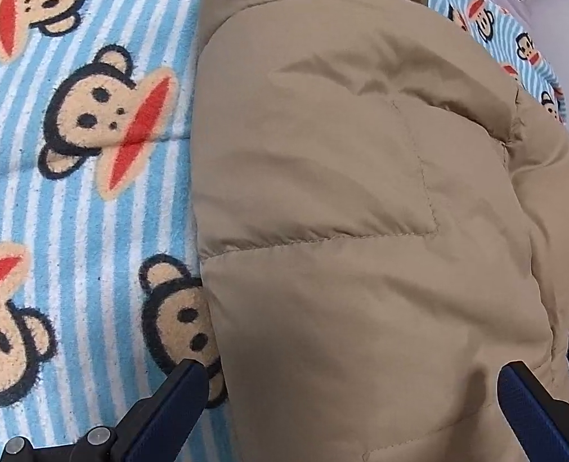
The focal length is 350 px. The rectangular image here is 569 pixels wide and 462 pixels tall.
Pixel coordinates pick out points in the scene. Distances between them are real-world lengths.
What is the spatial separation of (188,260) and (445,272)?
0.428 ft

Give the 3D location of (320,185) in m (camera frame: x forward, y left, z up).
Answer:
(0.111, -0.011, 0.015)

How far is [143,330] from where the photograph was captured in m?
0.165

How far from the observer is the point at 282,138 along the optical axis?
0.379ft

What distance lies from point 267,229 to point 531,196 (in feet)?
0.435

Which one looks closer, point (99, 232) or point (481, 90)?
point (481, 90)

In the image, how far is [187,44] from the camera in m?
0.191

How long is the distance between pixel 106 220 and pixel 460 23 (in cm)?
45.1

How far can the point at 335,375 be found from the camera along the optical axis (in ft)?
0.348

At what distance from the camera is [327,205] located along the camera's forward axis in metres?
0.110

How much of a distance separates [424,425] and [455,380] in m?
0.021

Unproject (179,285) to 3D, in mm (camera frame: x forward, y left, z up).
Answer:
(179, 57, -28)

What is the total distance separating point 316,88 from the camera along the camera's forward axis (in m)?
0.117

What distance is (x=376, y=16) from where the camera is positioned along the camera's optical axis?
4.76 inches

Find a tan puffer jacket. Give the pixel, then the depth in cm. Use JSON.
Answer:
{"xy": [364, 227], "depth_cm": 11.0}

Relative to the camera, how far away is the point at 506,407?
0.087 metres

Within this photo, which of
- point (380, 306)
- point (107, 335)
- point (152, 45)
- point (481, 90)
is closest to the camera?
point (380, 306)

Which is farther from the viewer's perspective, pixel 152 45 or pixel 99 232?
pixel 152 45

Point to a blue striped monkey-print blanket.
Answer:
[44, 142]
